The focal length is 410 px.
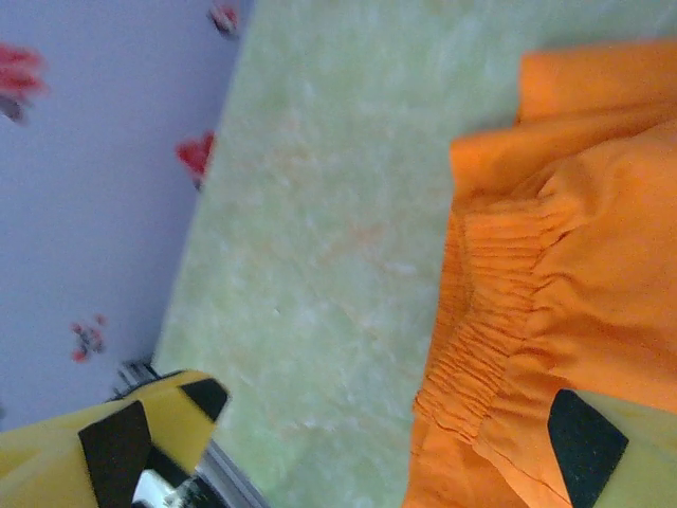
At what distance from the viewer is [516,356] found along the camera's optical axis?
0.23 m

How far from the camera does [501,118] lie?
287 mm

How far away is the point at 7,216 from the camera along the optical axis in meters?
0.43

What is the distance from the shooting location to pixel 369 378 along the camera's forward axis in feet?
1.11

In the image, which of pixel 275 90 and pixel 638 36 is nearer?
pixel 638 36

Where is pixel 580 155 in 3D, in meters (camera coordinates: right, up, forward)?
(0.125, 0.052, 0.213)

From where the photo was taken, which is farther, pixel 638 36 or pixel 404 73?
pixel 404 73

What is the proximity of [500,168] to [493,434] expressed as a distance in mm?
162

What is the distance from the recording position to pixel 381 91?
1.154 feet

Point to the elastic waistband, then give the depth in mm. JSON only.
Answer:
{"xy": [476, 318], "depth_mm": 244}

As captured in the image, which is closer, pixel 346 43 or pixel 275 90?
pixel 346 43

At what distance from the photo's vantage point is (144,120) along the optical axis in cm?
49.6

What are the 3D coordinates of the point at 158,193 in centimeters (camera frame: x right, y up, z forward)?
(-24.2, 8.1, 54.2)

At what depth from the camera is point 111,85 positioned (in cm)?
45.7

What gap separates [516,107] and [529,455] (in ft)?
0.71

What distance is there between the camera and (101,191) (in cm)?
49.0

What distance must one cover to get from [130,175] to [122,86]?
0.10 meters

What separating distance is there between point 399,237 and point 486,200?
0.277ft
